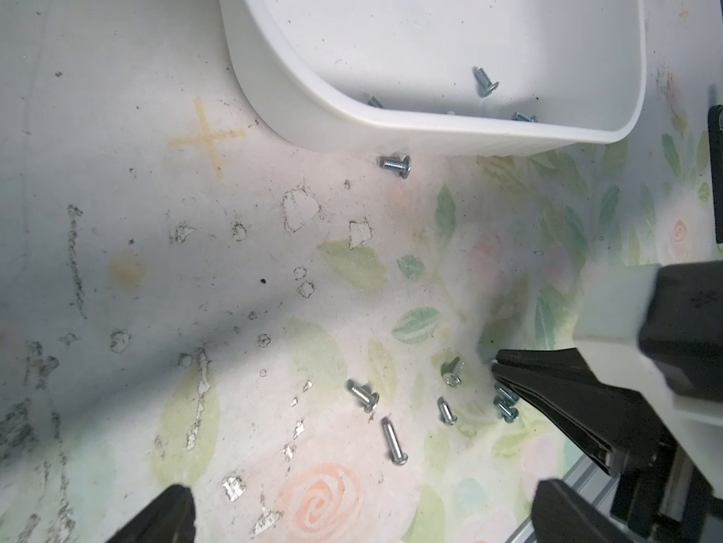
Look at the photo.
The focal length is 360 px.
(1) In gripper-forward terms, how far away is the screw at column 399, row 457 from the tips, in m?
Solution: 0.081 m more.
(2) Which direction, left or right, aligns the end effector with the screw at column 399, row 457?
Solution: Going by the photo, right.
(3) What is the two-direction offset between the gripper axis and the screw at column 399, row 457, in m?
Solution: Move the gripper 0.019 m to the right and 0.092 m down.
